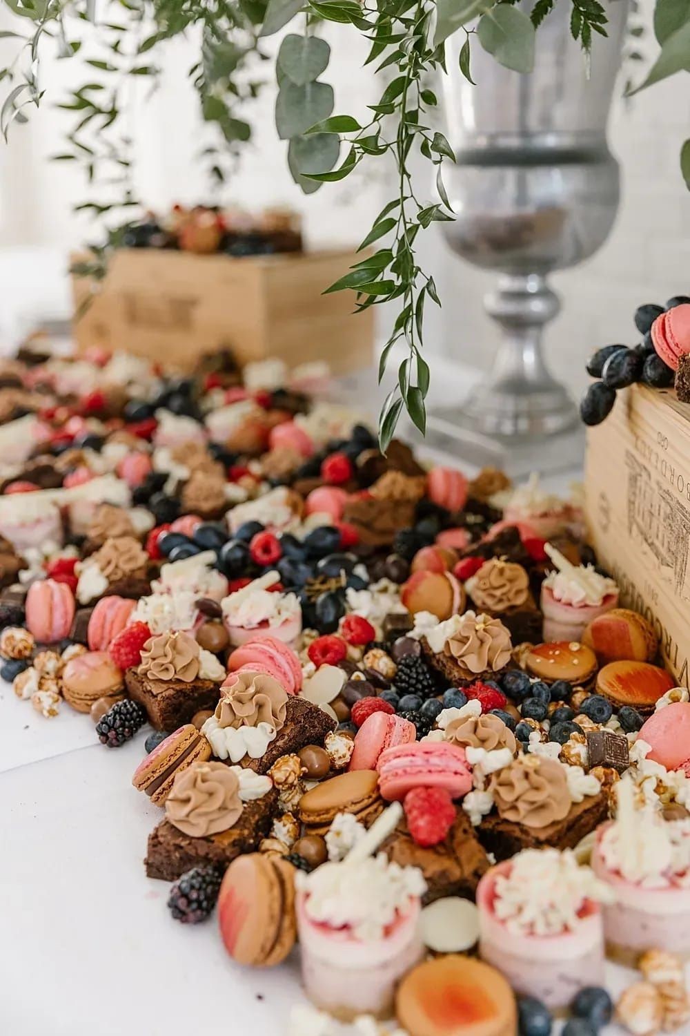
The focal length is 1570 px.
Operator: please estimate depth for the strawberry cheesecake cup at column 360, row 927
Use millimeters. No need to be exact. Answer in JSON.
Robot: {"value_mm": 575}
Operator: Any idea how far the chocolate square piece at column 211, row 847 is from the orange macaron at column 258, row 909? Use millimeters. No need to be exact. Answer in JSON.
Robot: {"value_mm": 50}
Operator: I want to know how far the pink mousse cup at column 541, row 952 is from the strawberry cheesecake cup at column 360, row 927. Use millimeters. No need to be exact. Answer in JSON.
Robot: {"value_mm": 66}
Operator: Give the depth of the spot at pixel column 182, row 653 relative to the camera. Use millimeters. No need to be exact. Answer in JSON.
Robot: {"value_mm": 754}
